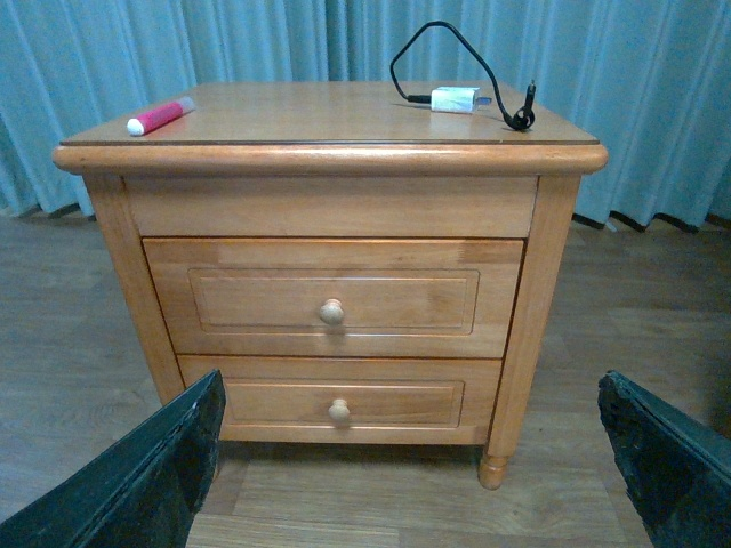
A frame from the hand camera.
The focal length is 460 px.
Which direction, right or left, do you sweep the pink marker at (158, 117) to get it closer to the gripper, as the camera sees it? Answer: Right.
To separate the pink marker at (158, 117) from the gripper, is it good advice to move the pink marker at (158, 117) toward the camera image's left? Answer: Yes.
